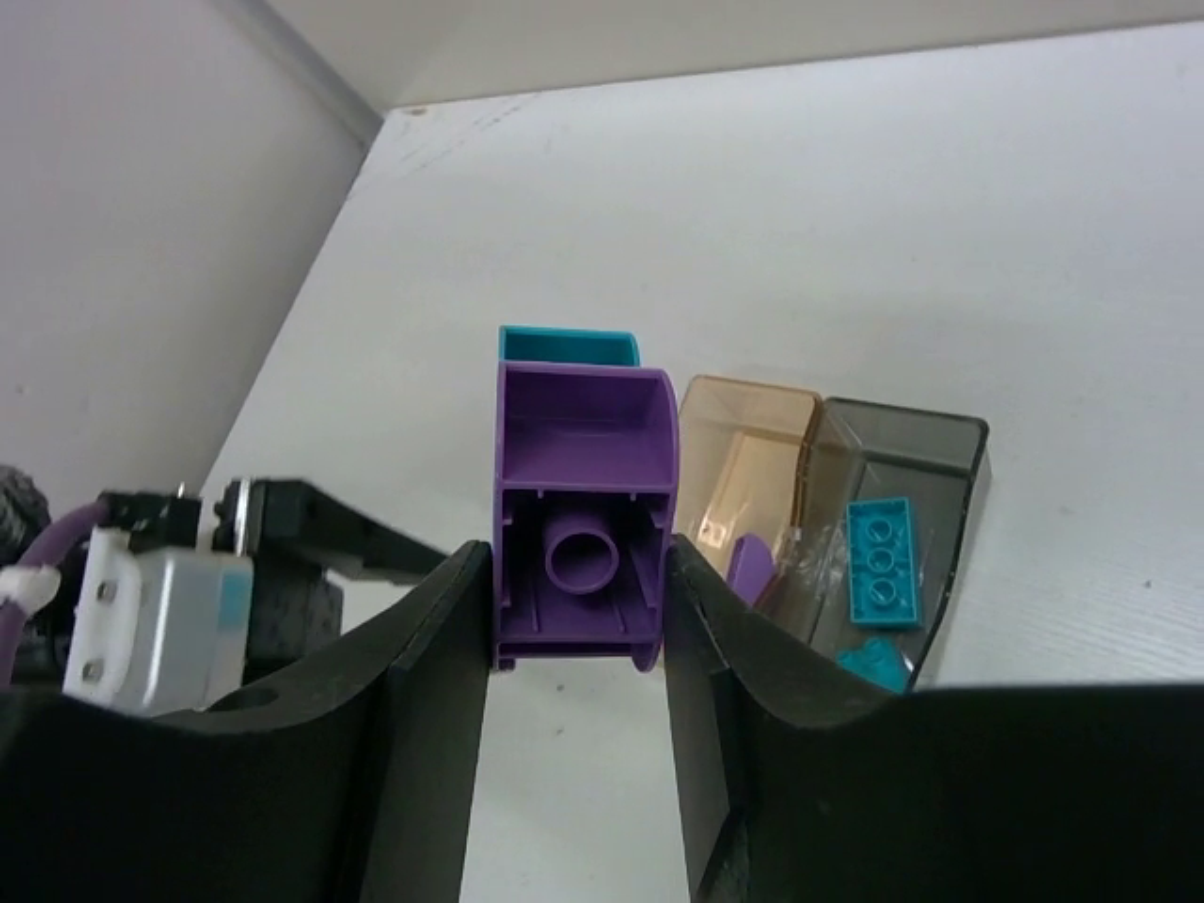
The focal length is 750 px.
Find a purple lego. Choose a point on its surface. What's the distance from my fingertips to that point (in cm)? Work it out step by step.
Where the fingertips would meet: at (579, 553), depth: about 14.9 cm
Purple lego: at (587, 433), depth: about 14.4 cm
Ahead = object depth - fingertip depth = 14.4 - 14.9 = -0.5 cm
Right of the fingertips: about 0.2 cm
Down from the fingertips: about -2.4 cm
Total distance = sqrt(ahead^2 + right^2 + down^2) = sqrt((-0.5)^2 + 0.2^2 + (-2.4)^2) = 2.5 cm
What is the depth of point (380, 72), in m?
0.80
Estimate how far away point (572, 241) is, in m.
0.62
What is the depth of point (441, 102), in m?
0.81
